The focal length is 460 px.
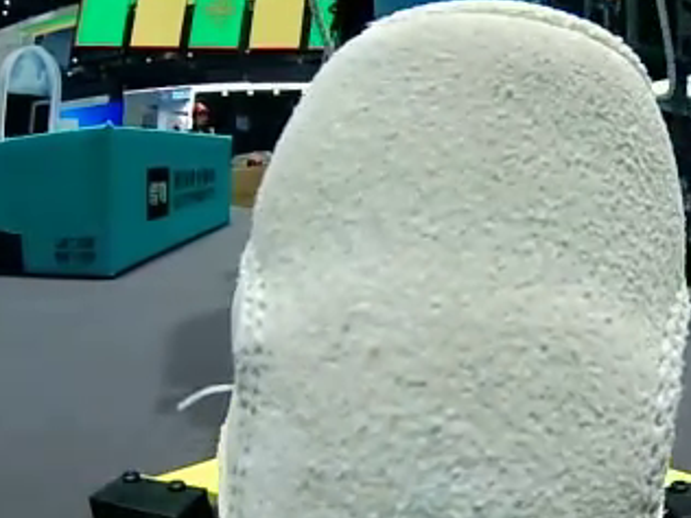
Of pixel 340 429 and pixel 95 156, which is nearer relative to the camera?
pixel 340 429

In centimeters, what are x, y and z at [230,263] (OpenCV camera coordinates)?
(-12.2, 0.3, 48.0)

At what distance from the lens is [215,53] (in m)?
4.868

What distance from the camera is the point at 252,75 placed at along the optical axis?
4920mm

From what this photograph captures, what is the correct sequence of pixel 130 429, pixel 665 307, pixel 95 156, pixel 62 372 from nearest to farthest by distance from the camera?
pixel 665 307, pixel 130 429, pixel 62 372, pixel 95 156

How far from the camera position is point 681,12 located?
1.920 metres

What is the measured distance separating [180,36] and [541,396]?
575.1 cm

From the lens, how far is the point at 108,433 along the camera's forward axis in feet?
0.551

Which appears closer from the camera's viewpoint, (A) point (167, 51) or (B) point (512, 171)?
(B) point (512, 171)

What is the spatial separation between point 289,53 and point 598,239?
547.0 centimetres

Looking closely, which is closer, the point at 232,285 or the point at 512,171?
the point at 512,171

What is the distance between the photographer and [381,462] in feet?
0.166

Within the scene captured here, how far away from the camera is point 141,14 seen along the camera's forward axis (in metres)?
4.557

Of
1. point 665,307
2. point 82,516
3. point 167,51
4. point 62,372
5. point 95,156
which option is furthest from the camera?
point 167,51

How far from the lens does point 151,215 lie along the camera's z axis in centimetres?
47.9

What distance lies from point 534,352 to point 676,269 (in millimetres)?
24

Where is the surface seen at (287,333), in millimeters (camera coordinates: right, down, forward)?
(-7, 9, 57)

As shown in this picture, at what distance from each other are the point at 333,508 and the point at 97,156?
41.9 centimetres

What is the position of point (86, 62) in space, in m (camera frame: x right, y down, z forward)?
(-3.162, -2.282, 4.477)

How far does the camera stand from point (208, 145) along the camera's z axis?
62.6cm

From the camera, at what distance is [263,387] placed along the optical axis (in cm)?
5.7

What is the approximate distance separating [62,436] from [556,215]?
0.202 m

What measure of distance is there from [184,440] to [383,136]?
0.158 m
